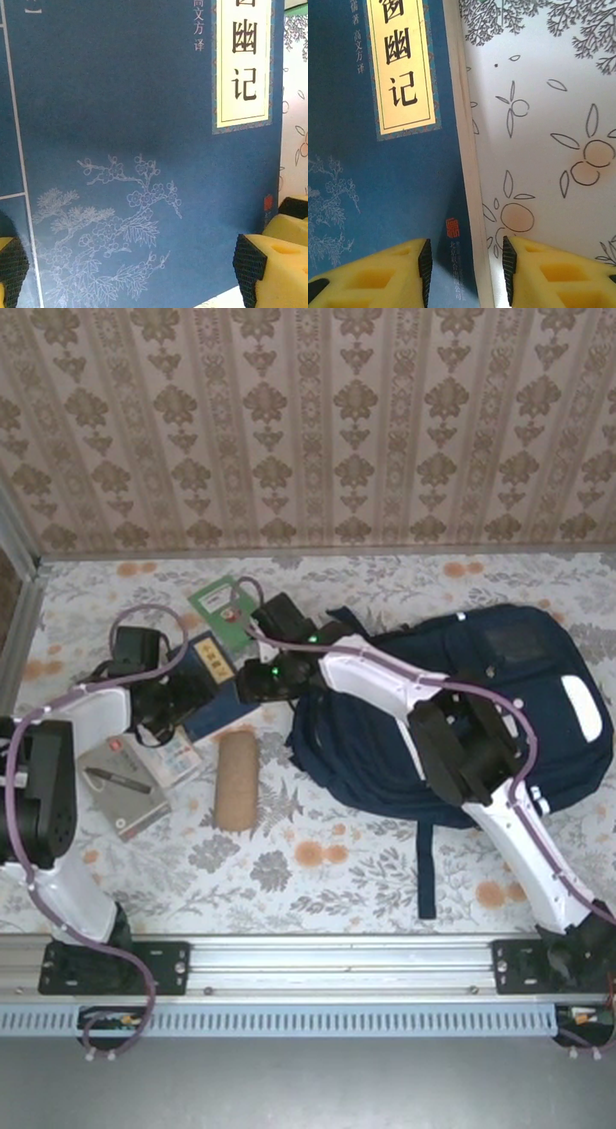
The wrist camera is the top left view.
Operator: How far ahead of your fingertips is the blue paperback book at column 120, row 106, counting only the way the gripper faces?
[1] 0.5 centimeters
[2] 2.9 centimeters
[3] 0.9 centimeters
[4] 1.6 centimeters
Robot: 2
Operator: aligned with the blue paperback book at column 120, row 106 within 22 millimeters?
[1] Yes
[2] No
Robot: 2
